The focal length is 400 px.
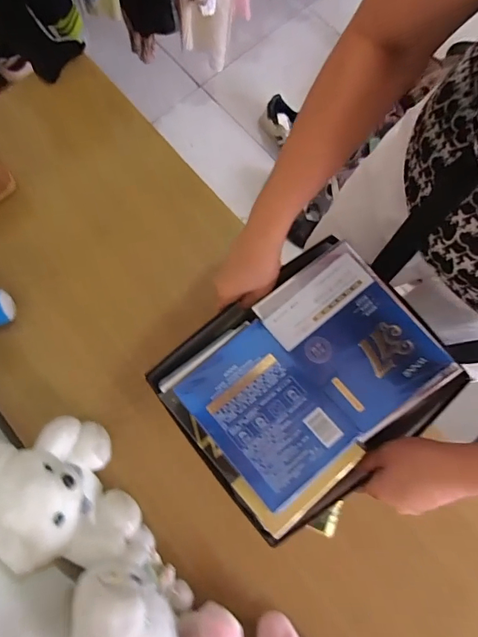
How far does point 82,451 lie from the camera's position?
0.534 meters

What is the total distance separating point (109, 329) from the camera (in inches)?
24.35

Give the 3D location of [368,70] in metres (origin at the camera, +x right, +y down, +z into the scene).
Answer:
(0.104, -0.207, 0.365)

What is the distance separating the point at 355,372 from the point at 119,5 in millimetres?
888

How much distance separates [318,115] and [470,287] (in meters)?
0.226

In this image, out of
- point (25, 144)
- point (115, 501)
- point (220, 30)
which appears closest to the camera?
point (115, 501)

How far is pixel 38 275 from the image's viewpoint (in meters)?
0.647

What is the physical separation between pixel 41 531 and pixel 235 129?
1.391 meters

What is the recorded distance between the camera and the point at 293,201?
1.402 ft

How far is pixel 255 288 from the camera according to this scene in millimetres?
463

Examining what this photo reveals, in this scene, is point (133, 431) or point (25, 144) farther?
point (25, 144)

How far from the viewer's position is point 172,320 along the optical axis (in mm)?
637

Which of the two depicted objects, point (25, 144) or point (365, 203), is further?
point (25, 144)

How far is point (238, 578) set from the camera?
578 millimetres

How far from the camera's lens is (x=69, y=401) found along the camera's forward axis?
1.922 feet

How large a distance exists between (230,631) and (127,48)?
140.5cm

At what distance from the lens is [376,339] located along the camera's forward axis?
1.477 ft

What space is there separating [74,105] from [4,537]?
723 millimetres

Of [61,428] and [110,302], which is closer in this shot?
[61,428]

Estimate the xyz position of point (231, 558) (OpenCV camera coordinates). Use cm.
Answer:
(-1.6, 35.2, 58.8)

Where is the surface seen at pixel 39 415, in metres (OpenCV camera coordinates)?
(-0.309, 0.150, 0.578)

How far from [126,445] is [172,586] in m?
0.198

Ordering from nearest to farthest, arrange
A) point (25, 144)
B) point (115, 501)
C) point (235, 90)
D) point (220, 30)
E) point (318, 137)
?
point (318, 137), point (115, 501), point (25, 144), point (220, 30), point (235, 90)
